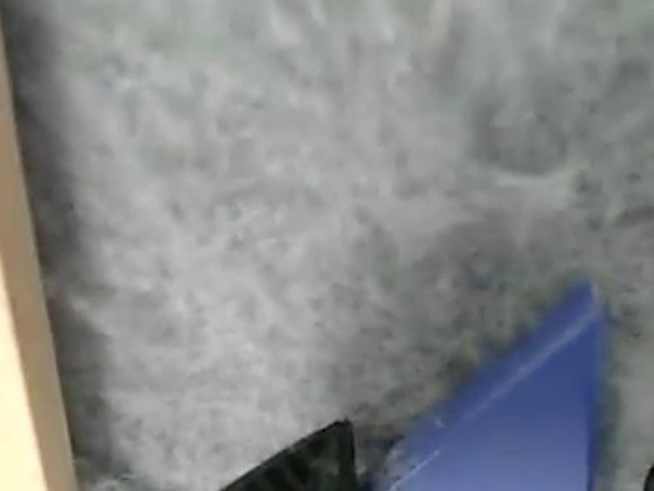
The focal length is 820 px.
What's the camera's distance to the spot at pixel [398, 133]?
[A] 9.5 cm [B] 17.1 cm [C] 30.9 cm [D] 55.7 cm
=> [A]
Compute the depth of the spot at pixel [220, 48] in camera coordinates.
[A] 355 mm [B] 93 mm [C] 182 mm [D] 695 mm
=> [B]
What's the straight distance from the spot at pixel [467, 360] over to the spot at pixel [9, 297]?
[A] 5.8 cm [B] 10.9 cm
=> [A]
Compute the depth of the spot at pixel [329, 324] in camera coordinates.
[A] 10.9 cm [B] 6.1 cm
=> [A]
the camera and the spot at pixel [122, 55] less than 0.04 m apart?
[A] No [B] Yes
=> [A]
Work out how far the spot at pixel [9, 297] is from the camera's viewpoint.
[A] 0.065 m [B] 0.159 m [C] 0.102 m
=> [C]
